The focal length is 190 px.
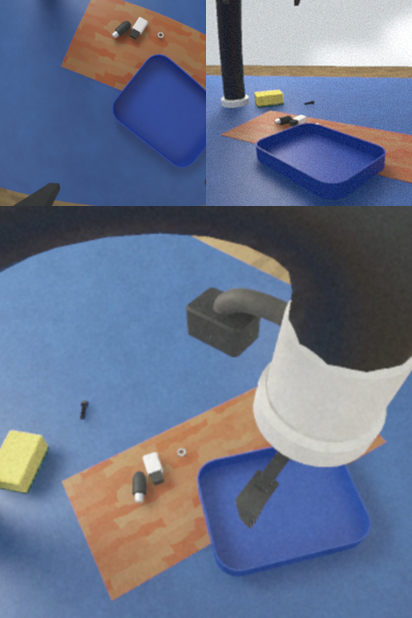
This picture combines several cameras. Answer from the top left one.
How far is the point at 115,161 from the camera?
0.422 m

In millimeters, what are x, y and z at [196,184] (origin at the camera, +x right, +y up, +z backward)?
(233, -207, -398)

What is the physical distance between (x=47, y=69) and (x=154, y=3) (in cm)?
30.4

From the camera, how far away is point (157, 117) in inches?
15.73

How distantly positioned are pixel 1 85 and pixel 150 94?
1.251ft

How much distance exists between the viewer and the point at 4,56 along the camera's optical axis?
1.472ft

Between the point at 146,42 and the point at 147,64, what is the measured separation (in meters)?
0.053

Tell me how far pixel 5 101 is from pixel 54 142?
173 millimetres

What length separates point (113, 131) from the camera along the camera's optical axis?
41.9cm

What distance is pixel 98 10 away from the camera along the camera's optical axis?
407 mm

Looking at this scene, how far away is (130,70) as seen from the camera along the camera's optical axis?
15.94 inches

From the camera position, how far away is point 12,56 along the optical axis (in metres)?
0.445

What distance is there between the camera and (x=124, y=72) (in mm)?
407

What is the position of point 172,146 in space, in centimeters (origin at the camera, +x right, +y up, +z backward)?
(15.9, -9.9, -39.8)

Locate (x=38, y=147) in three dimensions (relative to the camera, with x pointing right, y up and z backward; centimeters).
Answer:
(-16.6, -11.3, -44.8)

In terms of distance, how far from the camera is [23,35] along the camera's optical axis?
1.436ft
